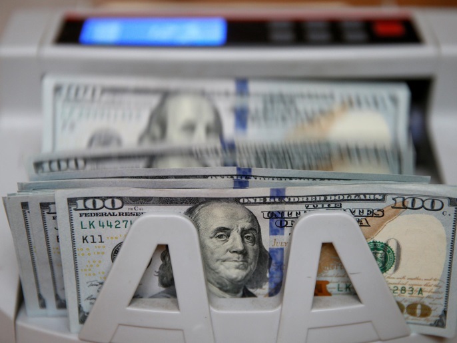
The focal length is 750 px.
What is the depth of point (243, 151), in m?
0.322
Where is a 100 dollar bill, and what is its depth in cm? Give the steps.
Location: (220, 160)
Edge pixels: (28, 165), (406, 160)
Size in pixels = √((406 - 28)² + (165 - 160)²) = 378 px
Physical size ≈ 16.4 cm
Distance from the camera = focal length × physical size / size in pixels = 750 × 16.4 / 378 = 32.5 cm
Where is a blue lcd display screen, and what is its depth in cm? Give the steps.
Location: (155, 32)
Edge pixels: (80, 32), (226, 32)
Size in pixels = 226 - 80 = 146 px
Physical size ≈ 6.9 cm
Distance from the camera = focal length × physical size / size in pixels = 750 × 6.9 / 146 = 35.4 cm
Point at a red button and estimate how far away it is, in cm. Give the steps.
Location: (388, 28)
Edge pixels: (373, 27), (404, 29)
Size in pixels = √((404 - 373)² + (29 - 27)²) = 31 px
Physical size ≈ 1.5 cm
Distance from the camera = focal length × physical size / size in pixels = 750 × 1.5 / 31 = 36.3 cm
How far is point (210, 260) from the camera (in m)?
0.283
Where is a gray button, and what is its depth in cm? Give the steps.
Location: (316, 25)
Edge pixels: (302, 24), (329, 25)
Size in pixels = √((329 - 302)² + (25 - 24)²) = 27 px
Physical size ≈ 1.3 cm
Distance from the camera = focal length × physical size / size in pixels = 750 × 1.3 / 27 = 36.1 cm
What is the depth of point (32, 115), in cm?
35.3
